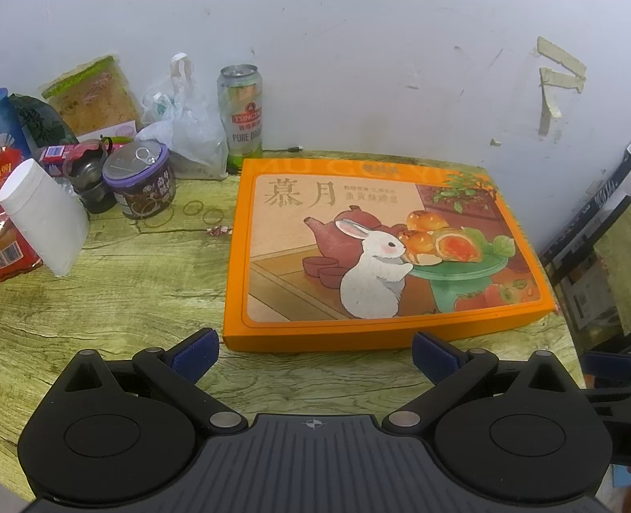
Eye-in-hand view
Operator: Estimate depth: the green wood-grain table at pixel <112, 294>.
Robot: Approx. 314 millimetres
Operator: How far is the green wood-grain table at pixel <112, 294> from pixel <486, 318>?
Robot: Approx. 435 millimetres
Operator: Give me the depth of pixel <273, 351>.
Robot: Approx. 283 millimetres
